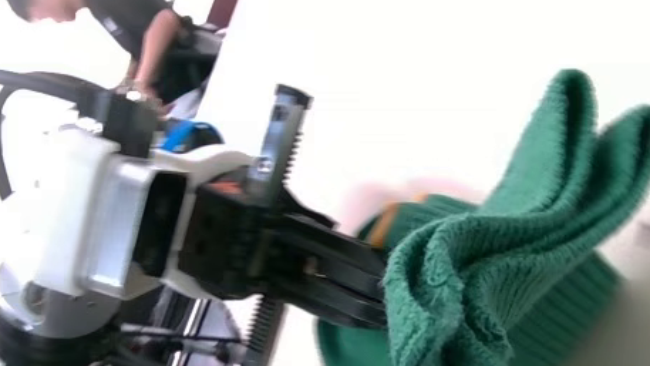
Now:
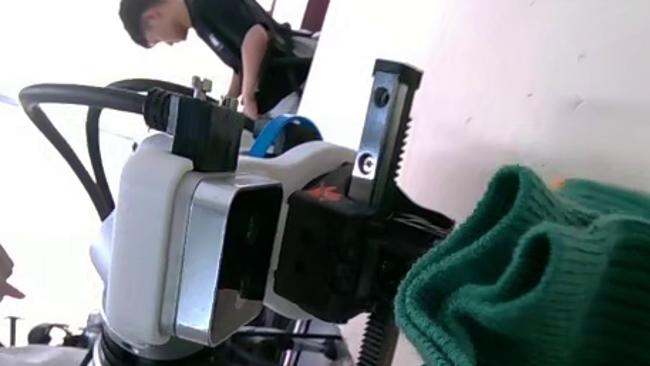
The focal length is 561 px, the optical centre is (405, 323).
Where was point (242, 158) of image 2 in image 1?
[154, 151]
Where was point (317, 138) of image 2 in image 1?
[220, 142]
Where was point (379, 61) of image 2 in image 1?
[280, 86]
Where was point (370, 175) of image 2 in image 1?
[266, 176]
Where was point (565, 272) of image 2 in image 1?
moved
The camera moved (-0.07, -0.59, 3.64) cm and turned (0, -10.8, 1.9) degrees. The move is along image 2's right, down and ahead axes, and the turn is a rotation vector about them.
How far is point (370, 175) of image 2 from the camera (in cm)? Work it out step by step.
Match in image 1: (266, 176)
Lens distortion: small
With the camera's turn undone = (266, 176) rotated by (0, 10.8, -1.9) degrees = (370, 183)
Parallax in y = 183 − 175 = 8 px, too small to triangulate
Depth by eye ≈ 18.0 cm
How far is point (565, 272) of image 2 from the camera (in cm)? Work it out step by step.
Match in image 1: it moved, so can't triangulate
Depth by eye ≈ 8.2 cm
